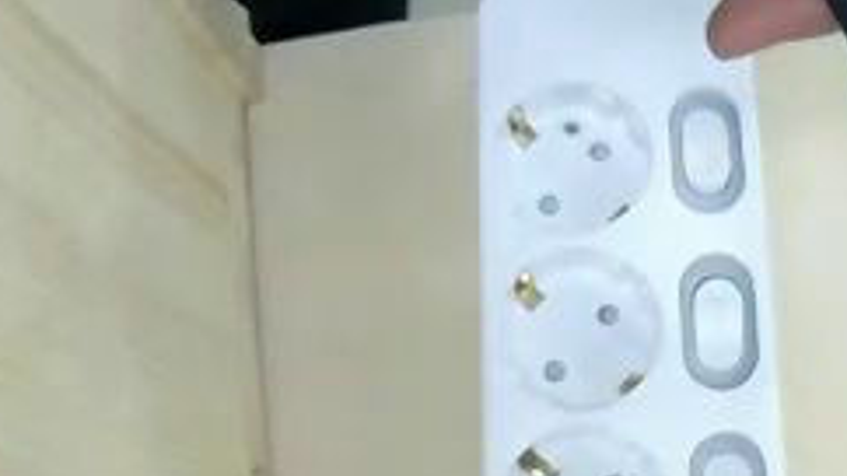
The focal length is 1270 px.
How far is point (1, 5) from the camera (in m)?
0.196
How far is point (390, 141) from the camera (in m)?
0.342
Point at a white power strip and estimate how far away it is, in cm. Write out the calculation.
Pixel: (635, 428)
Endpoints: (483, 330), (773, 317)
Size in the image = √((773 − 483)² + (330 − 317)²) = 290 px
True size ≈ 6.7 cm
Depth = focal length × true size ÷ size in the image = 1270 × 6.7 ÷ 290 = 29.3 cm
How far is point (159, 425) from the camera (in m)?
0.247
